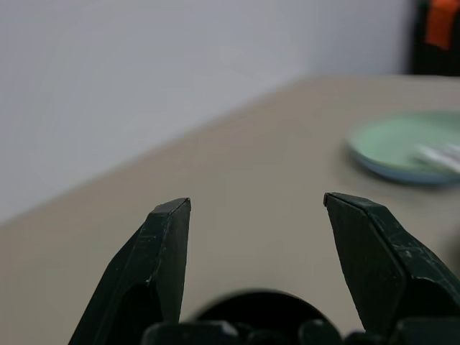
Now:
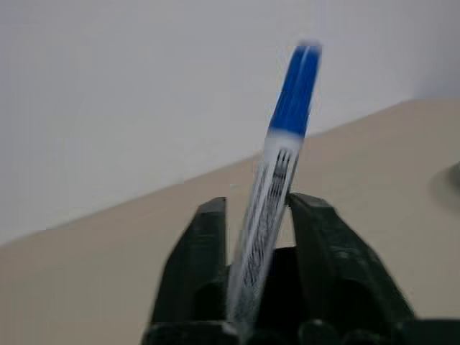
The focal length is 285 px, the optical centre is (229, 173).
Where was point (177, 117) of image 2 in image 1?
[78, 112]
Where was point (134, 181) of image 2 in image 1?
[38, 188]
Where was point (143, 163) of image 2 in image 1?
[45, 167]
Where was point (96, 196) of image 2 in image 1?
out of view
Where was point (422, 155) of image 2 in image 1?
[317, 130]
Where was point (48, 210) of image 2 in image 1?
out of view
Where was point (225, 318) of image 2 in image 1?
on the gripper
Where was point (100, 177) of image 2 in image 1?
out of view
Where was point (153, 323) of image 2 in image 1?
on the gripper
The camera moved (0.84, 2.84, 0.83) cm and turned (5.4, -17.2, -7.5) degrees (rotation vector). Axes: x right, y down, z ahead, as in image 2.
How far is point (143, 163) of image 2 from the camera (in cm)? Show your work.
Same point in image 1: (45, 167)
Lens distortion: small
Without the rotation = (45, 167) rotated by (-5.4, 17.2, 7.5) degrees = (149, 177)
Parallax in y = 177 - 163 = 14 px
Pixels from centre = 177 - 173 = 4 px
Depth = (focal length · move down - pixels from centre · move ahead) / parallax = (285 · 2.84 - 4 · 0.83) / 14 = (809.4 - 3.32) / 14 = 806.08 / 14 = 57.6 cm
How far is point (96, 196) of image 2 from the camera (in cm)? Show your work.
Same point in image 1: out of view, so can't triangulate
Depth by eye ≈ 56.8 cm
